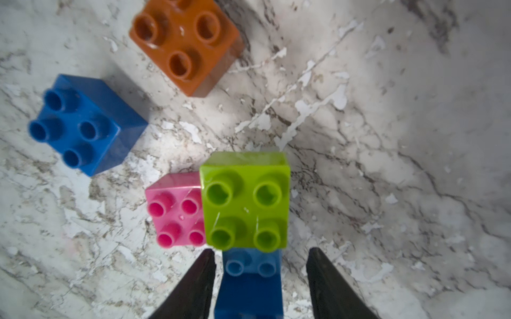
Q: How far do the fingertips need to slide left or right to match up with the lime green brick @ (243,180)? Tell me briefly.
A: Best guess: 0.5 cm to the left.
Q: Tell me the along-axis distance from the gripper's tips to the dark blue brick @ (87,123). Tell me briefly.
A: About 1.1 cm, forward only.
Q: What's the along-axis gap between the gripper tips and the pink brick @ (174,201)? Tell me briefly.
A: Looks like 0.6 cm.
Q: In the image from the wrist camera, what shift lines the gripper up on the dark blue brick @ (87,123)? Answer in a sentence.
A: The move is 7.3 cm to the left and 6.6 cm up.
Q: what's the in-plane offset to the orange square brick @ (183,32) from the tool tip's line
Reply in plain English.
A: 2.8 cm to the left and 9.7 cm up, then it's aligned.
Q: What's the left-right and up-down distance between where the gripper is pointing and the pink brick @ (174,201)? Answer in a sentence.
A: That's 4.1 cm to the left and 3.2 cm up.
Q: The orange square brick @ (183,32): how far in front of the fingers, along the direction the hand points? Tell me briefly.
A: Roughly 1.8 cm.
